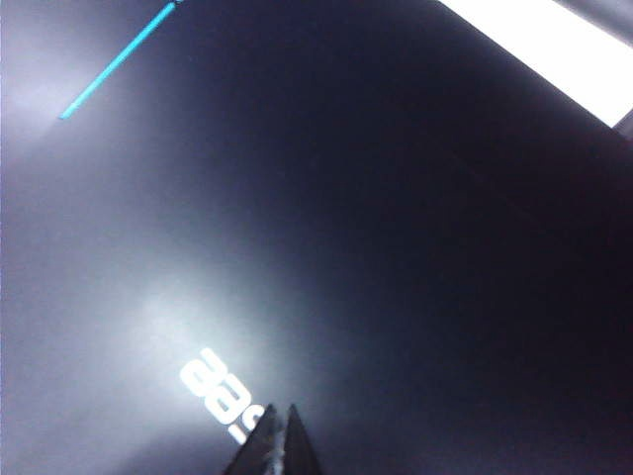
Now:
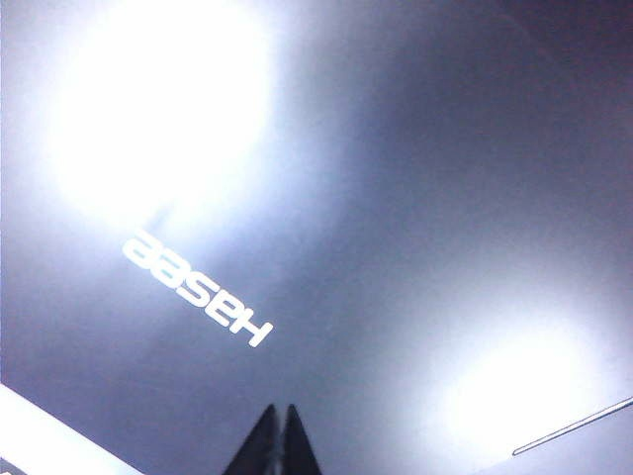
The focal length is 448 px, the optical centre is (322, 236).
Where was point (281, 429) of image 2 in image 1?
on the gripper
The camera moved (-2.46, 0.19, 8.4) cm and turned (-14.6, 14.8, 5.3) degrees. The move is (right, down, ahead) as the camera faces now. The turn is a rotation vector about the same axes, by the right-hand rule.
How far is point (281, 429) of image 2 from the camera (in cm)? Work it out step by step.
In image 1: it moves with the camera, so can't triangulate
Depth ≈ 8.6 cm
